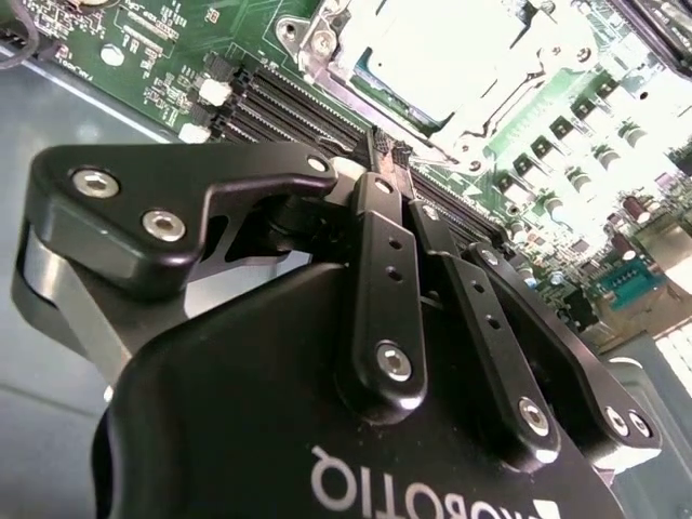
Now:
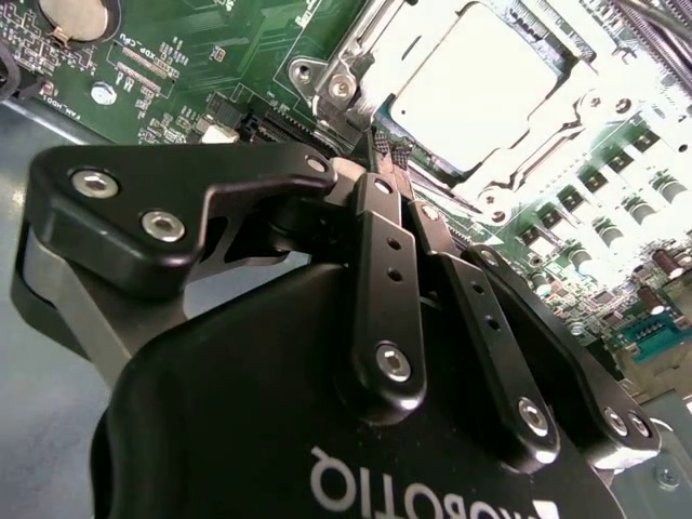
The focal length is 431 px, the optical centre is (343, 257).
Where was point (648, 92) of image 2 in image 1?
[606, 41]
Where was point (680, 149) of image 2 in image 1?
[641, 97]
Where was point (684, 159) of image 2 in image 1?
[646, 106]
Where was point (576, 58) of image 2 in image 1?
[536, 10]
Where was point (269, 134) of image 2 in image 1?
[261, 91]
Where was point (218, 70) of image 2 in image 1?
[213, 31]
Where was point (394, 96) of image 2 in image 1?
[370, 50]
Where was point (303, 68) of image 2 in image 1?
[289, 27]
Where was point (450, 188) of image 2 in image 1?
[427, 138]
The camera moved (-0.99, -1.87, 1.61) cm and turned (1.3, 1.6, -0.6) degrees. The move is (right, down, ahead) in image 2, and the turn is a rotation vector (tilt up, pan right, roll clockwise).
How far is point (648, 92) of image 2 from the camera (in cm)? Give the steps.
Match in image 1: (606, 41)
Lens distortion: small
Without the rotation = (606, 41) rotated by (-1.3, -1.6, 0.6) degrees = (589, 59)
Disparity in x = 589 - 648 = -59 px
Pixels from centre = 589 - 343 = 246 px
Depth = (focal length · move right - pixels from centre · move ahead) / disparity = (431 · (-0.99) - 246 · 1.61) / (-59) = (-426.69 - 396.06) / (-59) = -822.75 / (-59) = 13.9 cm
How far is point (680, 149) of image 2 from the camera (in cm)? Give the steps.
Match in image 1: (641, 97)
Lens distortion: small
Without the rotation = (641, 97) rotated by (-1.3, -1.6, 0.6) degrees = (623, 114)
Disparity in x = 623 - 680 = -57 px
Pixels from centre = 623 - 343 = 280 px
Depth = (focal length · move right - pixels from centre · move ahead) / disparity = (431 · (-0.99) - 280 · 1.61) / (-57) = (-426.69 - 450.8) / (-57) = -877.49 / (-57) = 15.4 cm
